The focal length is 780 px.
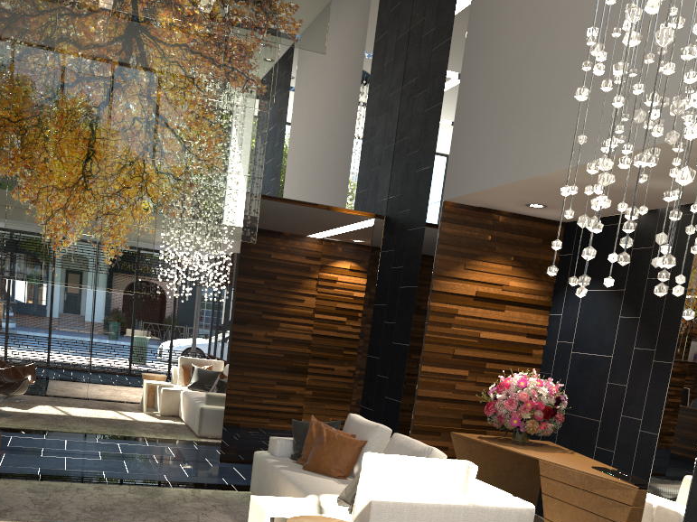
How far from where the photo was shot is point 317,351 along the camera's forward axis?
11.5 metres

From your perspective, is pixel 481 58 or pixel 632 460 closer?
pixel 632 460

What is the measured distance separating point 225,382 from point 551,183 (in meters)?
3.79

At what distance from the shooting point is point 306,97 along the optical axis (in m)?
8.54

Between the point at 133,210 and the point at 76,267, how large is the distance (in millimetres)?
696

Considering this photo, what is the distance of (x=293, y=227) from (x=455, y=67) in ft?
11.9

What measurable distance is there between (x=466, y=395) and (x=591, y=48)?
16.0ft

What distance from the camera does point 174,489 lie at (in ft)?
21.2

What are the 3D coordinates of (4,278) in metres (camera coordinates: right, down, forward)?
(-3.26, 0.15, 7.45)

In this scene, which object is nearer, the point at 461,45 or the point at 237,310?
the point at 461,45

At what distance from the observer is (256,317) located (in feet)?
36.9

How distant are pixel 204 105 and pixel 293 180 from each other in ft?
4.81

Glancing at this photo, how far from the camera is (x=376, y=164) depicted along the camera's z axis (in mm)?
8762

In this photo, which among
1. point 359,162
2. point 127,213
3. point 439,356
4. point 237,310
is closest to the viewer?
point 127,213

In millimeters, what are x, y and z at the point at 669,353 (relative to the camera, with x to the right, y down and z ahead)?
(2495, 720, 6213)

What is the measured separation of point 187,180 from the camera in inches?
282

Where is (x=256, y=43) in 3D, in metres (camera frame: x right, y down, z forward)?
(-0.81, -1.81, 7.43)

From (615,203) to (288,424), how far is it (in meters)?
6.15

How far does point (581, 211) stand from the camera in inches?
286

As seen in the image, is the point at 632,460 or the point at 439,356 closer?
the point at 632,460

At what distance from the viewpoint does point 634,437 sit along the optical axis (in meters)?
6.35

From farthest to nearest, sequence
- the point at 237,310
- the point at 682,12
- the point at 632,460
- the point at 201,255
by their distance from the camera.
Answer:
1. the point at 237,310
2. the point at 201,255
3. the point at 632,460
4. the point at 682,12

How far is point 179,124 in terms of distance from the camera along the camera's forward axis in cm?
717
